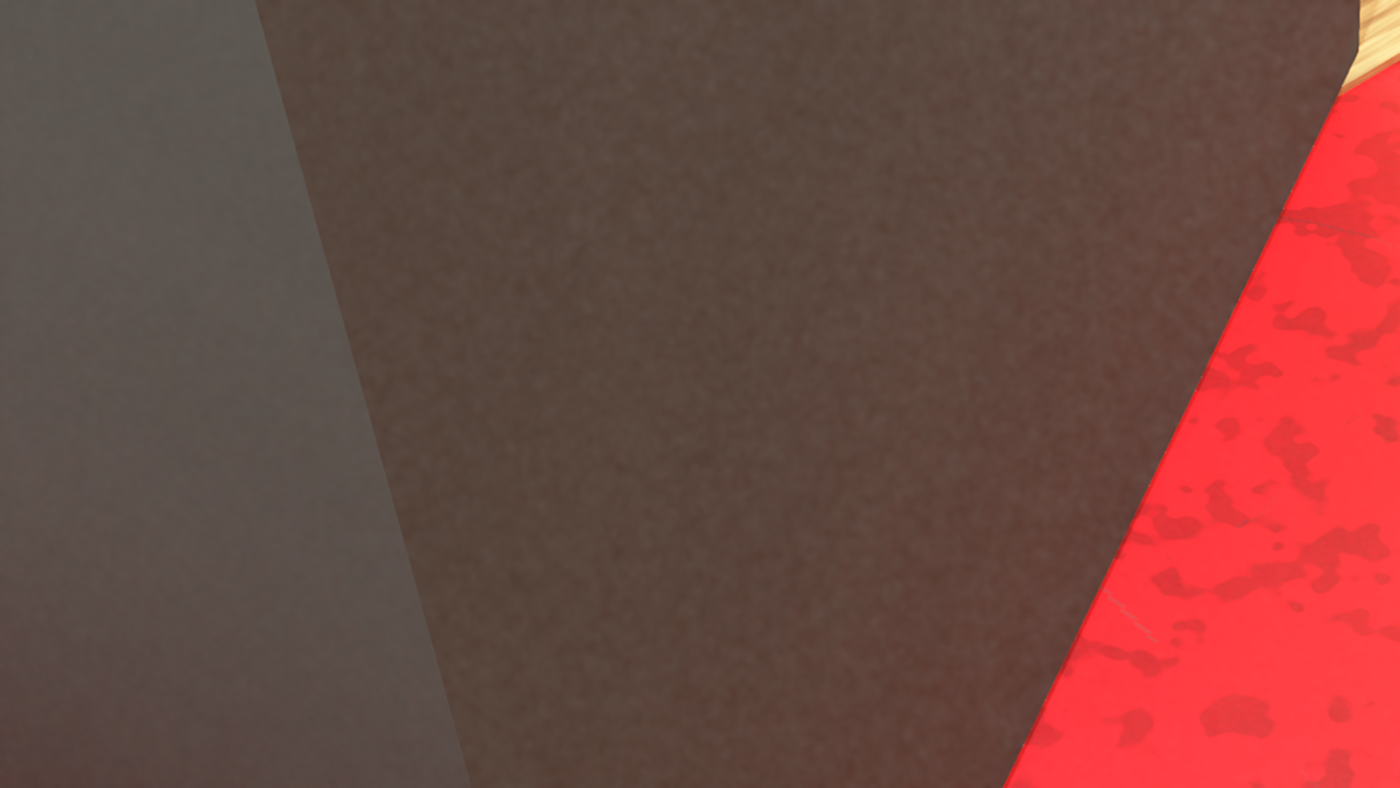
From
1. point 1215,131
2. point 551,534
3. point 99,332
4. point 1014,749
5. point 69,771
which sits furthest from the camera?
point 1215,131

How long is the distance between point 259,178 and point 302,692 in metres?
0.05

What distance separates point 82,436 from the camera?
0.20 meters

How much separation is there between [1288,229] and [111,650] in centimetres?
24.5

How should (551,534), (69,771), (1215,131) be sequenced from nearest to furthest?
(551,534)
(69,771)
(1215,131)

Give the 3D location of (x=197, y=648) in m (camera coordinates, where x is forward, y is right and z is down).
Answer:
(0.218, -0.039, 0.020)

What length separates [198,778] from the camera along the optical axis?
0.23 metres

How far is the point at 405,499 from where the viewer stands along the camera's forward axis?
0.20m

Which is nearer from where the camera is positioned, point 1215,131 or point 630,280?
point 630,280

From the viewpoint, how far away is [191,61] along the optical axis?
6.82 inches

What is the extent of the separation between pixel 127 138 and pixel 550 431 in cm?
4.6

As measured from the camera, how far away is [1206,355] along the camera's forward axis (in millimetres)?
398

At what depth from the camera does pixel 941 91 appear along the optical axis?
278mm

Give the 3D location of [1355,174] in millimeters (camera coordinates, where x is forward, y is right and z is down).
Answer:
(430, 100, -34)

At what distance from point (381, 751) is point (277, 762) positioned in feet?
0.04

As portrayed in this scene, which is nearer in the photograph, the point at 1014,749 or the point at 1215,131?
the point at 1014,749

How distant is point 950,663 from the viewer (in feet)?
1.04

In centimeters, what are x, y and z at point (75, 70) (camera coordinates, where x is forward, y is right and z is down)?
(17.9, -4.0, -2.1)

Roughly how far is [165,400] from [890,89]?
0.09 metres

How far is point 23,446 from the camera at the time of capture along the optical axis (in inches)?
8.25

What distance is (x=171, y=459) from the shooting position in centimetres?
20.2
